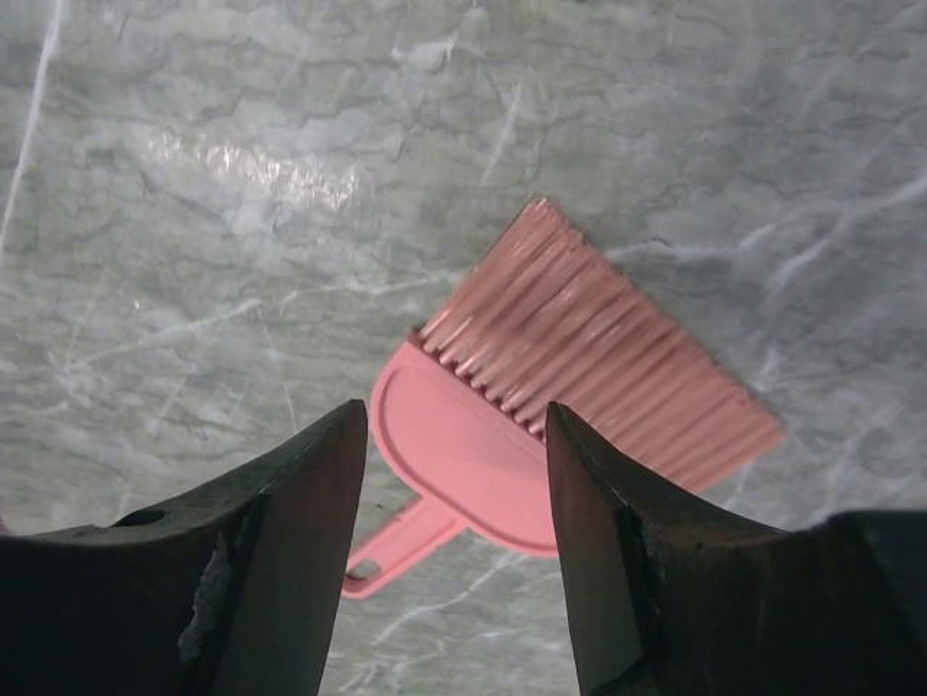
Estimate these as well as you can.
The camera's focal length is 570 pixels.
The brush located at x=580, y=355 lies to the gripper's right.
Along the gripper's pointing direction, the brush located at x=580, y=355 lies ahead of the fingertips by 3.9 cm.
